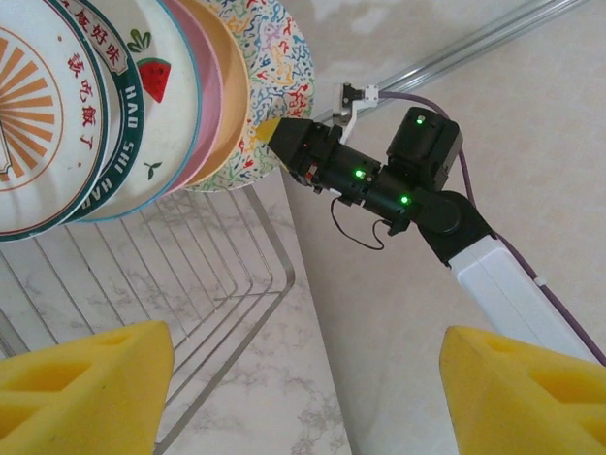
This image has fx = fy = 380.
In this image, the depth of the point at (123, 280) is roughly 16.2 inches.
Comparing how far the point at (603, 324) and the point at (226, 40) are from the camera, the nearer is the point at (226, 40).
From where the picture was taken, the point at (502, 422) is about 2.6 inches away.
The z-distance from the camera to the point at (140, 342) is 3.1 inches.
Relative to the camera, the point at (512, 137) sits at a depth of 26.2 inches.
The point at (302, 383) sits 24.7 inches from the camera.
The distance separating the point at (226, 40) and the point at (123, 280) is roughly 10.7 inches.
